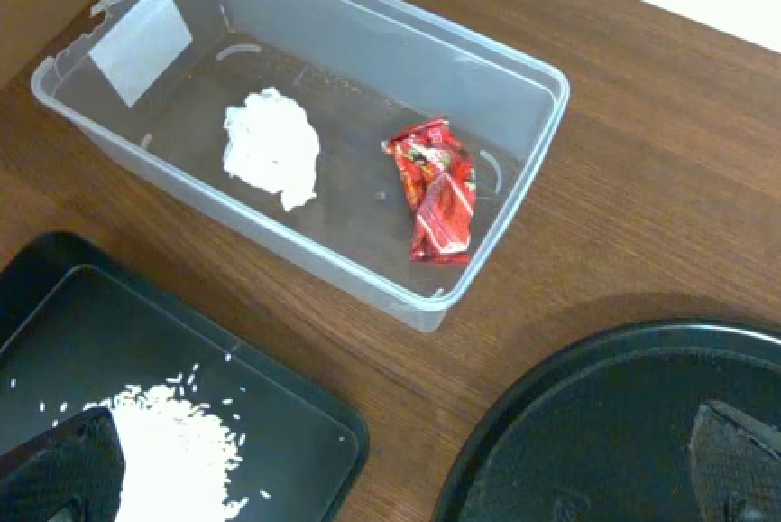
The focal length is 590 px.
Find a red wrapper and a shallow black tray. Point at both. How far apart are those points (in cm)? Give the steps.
Red wrapper: pixel (431, 158), depth ≈ 42.8 cm
Shallow black tray: pixel (71, 333), depth ≈ 40.0 cm
Gap across the image ≈ 27.8 cm
Depth gap = 42.8 - 40.0 = 2.8 cm
Straight-line distance = sqrt(gap across the image^2 + depth gap^2) = sqrt(27.8^2 + 2.8^2) = 27.9 cm
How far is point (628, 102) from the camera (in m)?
0.493
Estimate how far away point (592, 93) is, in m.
0.498
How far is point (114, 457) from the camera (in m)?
0.094
